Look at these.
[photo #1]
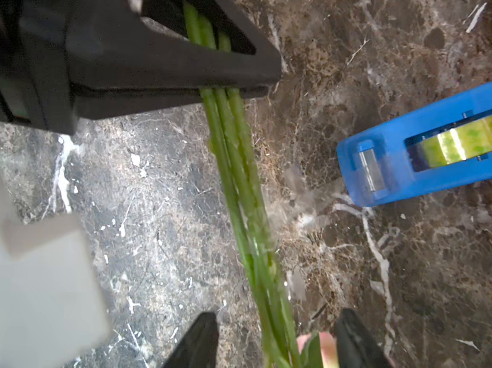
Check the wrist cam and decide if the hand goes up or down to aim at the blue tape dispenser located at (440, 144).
up
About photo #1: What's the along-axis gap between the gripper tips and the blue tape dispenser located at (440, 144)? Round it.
0.10 m
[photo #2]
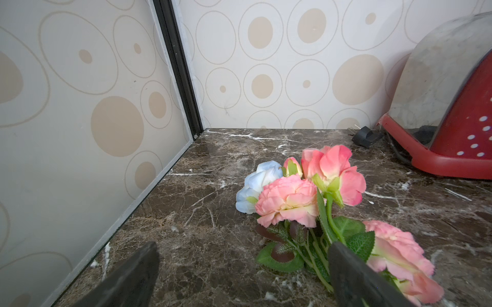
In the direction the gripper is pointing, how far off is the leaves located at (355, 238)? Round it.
0.05 m
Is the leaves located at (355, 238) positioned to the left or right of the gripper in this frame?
right
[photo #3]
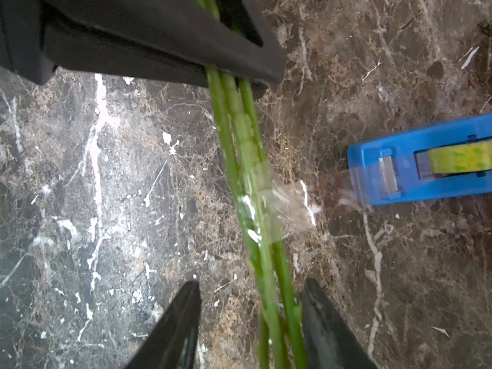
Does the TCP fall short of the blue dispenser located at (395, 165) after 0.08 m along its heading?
yep
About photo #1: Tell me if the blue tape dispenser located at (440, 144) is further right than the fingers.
yep
